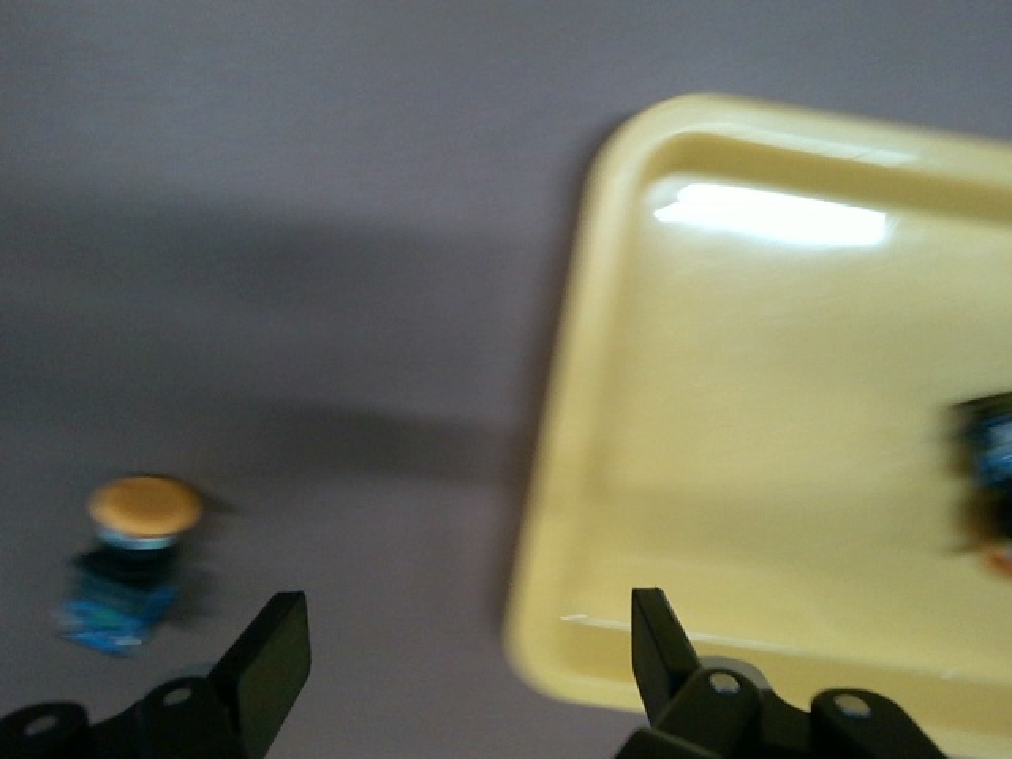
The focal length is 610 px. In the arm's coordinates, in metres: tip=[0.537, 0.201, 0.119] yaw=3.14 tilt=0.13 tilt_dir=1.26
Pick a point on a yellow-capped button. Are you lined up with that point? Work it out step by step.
Yellow-capped button: at (133, 547)
Spot straight below the gripper: (494, 447)
Error right in the picture ≈ -0.159 m
Error up in the picture ≈ -0.035 m
Picture right, in the arm's axes = (cos(yaw), sin(yaw)) = (cos(3.14), sin(3.14)) = (-1.000, 0.002)
Picture up, in the arm's axes = (-sin(yaw), cos(yaw)) = (-0.002, -1.000)
Move = error right * picture right + error up * picture up = -0.159 * (-1.000, 0.002) + (-0.035) * (-0.002, -1.000) = (0.159, 0.035) m
Goal = tip + move = (0.537, 0.201) + (0.159, 0.035) = (0.696, 0.236) m
Distance to move = sqrt(0.159^2 + 0.035^2) = 0.163 m
Lined up (within 0.02 m)? 0.163 >= 0.02, so no
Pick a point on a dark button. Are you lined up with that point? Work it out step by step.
Dark button: at (990, 476)
Spot straight below the gripper: (494, 447)
Error right in the picture ≈ 0.220 m
Error up in the picture ≈ -0.011 m
Picture right, in the arm's axes = (cos(yaw), sin(yaw)) = (cos(3.14), sin(3.14)) = (-1.000, 0.002)
Picture up, in the arm's axes = (-sin(yaw), cos(yaw)) = (-0.002, -1.000)
Move = error right * picture right + error up * picture up = 0.220 * (-1.000, 0.002) + (-0.011) * (-0.002, -1.000) = (-0.220, 0.011) m
Goal = tip + move = (0.537, 0.201) + (-0.220, 0.011) = (0.317, 0.212) m
Distance to move = sqrt((-0.220)^2 + 0.011^2) = 0.220 m
Lined up (within 0.02 m)? 0.220 >= 0.02, so no
